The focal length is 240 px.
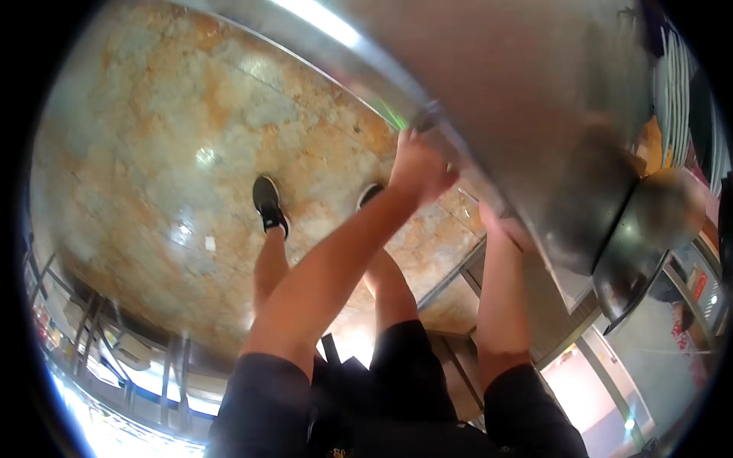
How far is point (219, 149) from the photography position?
674mm

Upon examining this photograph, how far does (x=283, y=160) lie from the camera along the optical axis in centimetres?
78.8

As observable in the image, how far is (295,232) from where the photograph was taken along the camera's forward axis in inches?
37.03

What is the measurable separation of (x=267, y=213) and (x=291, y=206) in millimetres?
111

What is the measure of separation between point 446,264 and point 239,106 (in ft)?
4.56

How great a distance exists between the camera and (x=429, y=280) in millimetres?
1431

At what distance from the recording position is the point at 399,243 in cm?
120.0

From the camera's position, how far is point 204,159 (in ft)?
2.16

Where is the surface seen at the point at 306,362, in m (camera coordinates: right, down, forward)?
(-0.084, 0.146, 0.225)

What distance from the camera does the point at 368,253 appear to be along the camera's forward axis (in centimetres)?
29.4

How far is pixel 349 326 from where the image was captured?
1554 mm

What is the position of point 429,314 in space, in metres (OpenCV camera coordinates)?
(0.399, 0.684, 1.843)

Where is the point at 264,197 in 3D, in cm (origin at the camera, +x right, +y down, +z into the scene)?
(-43.7, -13.1, 79.4)

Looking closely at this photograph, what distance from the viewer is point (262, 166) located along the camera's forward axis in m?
0.77
